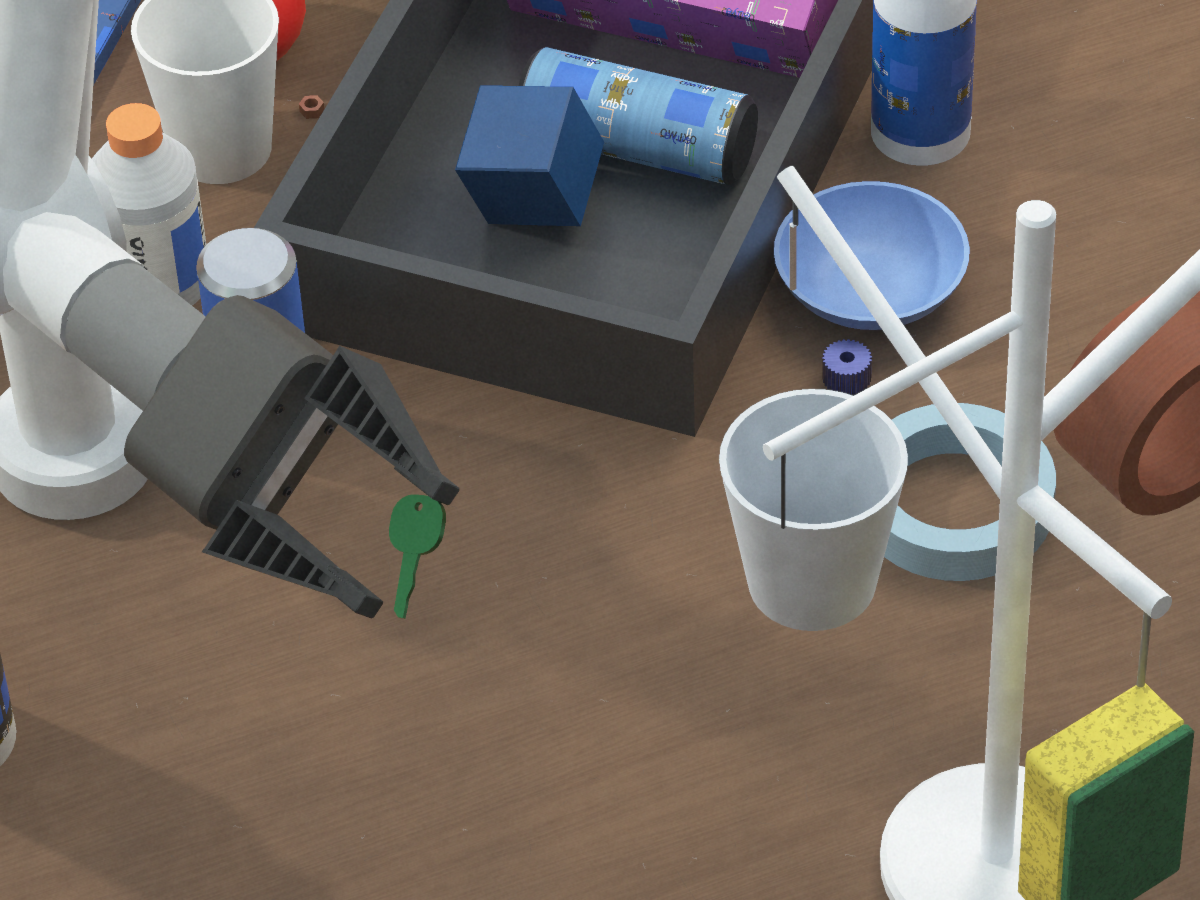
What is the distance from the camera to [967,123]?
2.511 metres

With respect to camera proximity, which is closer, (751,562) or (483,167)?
(751,562)

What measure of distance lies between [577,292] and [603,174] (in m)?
0.096

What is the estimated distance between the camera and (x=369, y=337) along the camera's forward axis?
2.418 meters

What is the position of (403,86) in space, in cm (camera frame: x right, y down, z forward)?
(-11.5, -21.3, 253.3)

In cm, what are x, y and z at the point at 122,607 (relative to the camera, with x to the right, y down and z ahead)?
(-25.5, 8.4, 230.9)

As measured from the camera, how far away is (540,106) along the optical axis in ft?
8.023

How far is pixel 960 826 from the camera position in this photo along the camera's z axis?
2.177 metres

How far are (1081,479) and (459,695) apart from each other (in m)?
0.365

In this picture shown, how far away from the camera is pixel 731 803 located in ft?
7.247

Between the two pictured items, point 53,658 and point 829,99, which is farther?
point 829,99

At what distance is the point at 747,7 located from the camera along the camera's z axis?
2505 millimetres

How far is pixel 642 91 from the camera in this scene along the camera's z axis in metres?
2.482

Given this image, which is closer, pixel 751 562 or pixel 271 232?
pixel 751 562

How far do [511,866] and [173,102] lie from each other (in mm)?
535

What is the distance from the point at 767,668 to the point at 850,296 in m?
0.271

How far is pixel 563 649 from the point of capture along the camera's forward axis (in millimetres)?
2280
